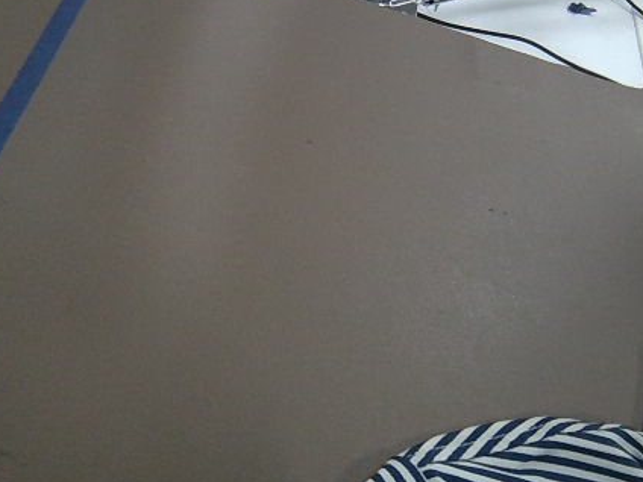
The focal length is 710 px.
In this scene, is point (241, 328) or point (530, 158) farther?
point (530, 158)

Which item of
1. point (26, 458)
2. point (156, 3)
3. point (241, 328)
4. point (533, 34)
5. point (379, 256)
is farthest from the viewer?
point (533, 34)

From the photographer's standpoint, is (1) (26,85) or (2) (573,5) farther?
(2) (573,5)

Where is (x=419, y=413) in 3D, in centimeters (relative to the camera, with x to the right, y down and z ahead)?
(3.7, 6.5, 26.2)

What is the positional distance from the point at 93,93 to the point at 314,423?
0.171 m

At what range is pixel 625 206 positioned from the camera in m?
0.359

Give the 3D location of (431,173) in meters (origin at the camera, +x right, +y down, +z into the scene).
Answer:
(0.052, -0.032, 0.336)

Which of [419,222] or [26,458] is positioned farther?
[419,222]

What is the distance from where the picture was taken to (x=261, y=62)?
0.348 metres

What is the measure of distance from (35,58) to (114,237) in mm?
98

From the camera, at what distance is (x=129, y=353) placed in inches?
9.71

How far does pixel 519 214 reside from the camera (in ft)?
1.102

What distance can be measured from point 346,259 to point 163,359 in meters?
0.087

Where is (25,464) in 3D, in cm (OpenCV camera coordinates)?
(-9.2, 6.9, 21.8)

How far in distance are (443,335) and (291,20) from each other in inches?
7.37

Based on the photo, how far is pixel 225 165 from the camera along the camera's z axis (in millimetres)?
305

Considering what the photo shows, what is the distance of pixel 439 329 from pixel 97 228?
140mm

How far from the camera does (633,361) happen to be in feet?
0.998

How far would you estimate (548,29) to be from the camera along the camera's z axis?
2.052ft

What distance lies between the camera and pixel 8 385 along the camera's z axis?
23.0cm

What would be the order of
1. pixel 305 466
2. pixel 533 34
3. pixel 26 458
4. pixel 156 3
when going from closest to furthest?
pixel 26 458, pixel 305 466, pixel 156 3, pixel 533 34

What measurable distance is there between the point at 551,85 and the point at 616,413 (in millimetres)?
196

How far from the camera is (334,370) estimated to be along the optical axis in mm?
263
